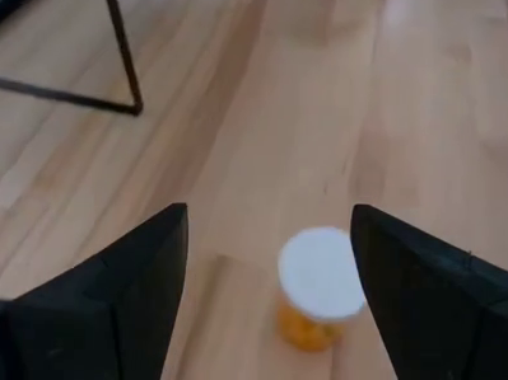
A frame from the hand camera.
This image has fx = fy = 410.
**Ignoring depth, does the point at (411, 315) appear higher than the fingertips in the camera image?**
No.

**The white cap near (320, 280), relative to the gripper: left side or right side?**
Aligning the TCP with the white cap near (320, 280) requires a shift to the right.

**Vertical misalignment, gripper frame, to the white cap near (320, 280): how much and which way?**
In the wrist view, the vertical jog that puts the tool tip in line with the white cap near (320, 280) is 6.2 centimetres down.

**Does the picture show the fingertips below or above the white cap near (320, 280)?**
The fingertips appear above the white cap near (320, 280) in the picture.

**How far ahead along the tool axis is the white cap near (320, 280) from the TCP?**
The gripper's remaining advance to be level with the white cap near (320, 280) is 5.9 centimetres.

